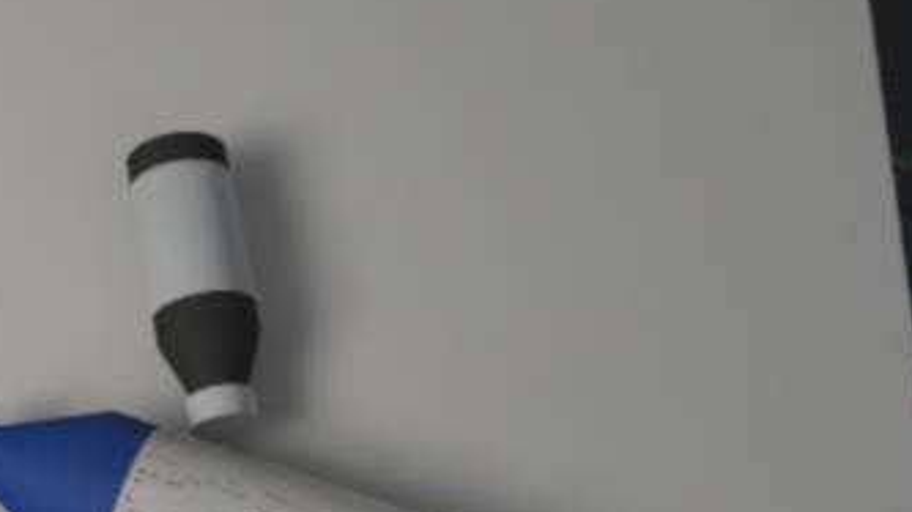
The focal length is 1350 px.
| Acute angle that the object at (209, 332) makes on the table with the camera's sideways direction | 77° |
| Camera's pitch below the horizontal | 66° |
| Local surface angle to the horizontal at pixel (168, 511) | 8° |
